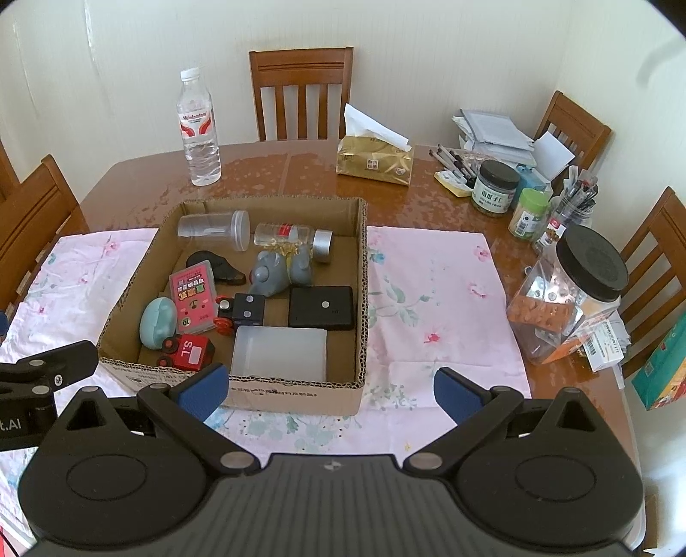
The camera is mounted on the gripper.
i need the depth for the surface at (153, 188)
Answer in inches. 21.2
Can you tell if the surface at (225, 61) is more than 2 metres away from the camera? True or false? false
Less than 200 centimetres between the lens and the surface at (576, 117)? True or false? true
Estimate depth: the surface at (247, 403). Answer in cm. 26.6
